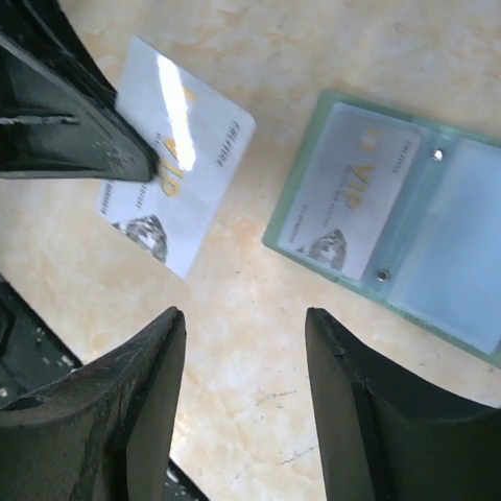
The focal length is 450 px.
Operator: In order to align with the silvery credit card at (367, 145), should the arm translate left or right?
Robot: Right.
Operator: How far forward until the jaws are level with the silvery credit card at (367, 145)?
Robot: 0.132 m.
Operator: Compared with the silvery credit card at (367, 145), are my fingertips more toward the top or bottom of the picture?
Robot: Bottom.
